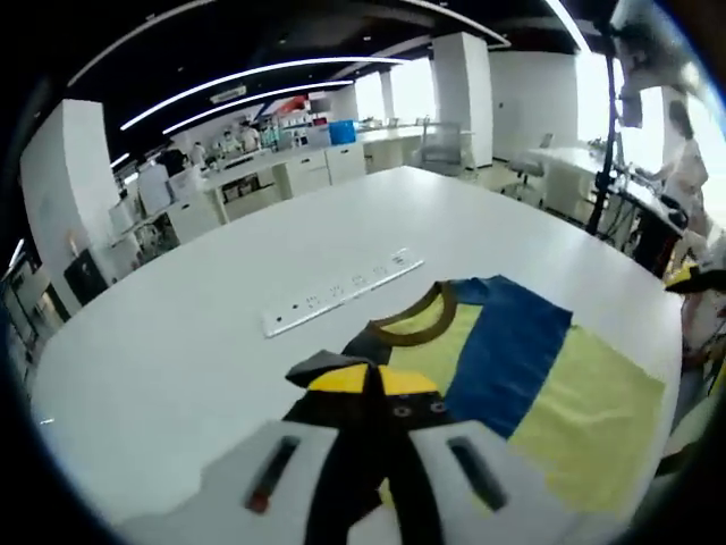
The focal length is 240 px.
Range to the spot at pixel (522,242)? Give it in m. 0.446 meters.
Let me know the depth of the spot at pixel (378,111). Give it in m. 5.516 meters.
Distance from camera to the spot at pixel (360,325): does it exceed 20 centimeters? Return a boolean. True
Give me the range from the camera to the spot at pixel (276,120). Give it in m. 4.694 meters.
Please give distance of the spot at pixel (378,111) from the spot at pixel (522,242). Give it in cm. 653.2 centimeters.
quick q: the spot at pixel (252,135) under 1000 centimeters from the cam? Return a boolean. True
